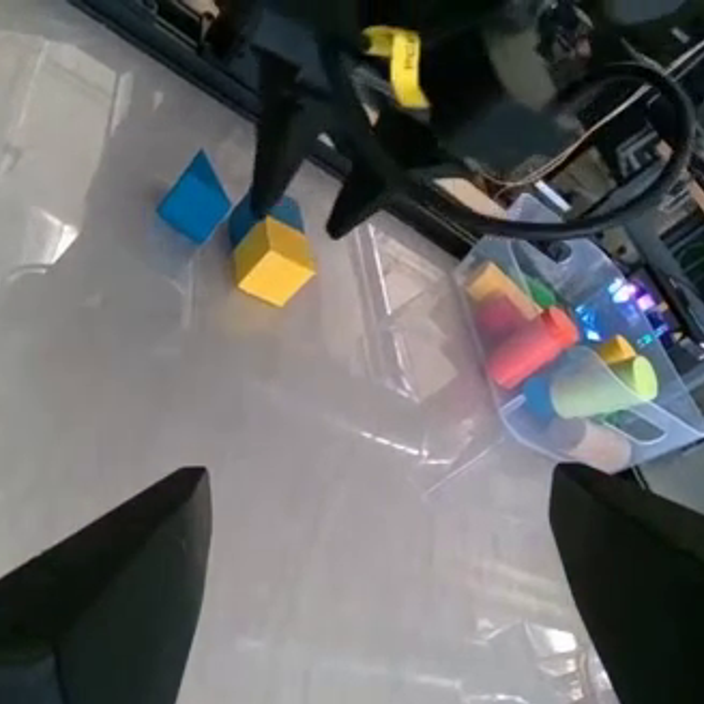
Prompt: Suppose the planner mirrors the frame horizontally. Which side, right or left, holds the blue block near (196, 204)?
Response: right

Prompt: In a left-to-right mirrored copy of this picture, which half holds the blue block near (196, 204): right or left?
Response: right

